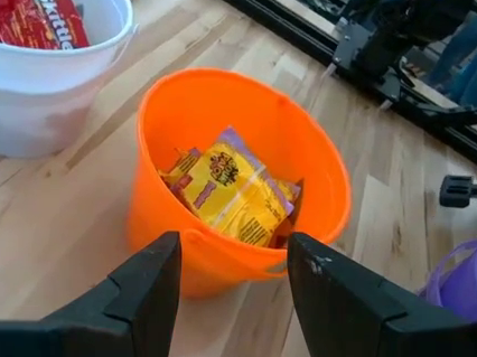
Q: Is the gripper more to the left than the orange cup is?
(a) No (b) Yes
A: (a)
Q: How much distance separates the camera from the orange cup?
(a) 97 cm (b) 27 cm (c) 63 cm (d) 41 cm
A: (b)
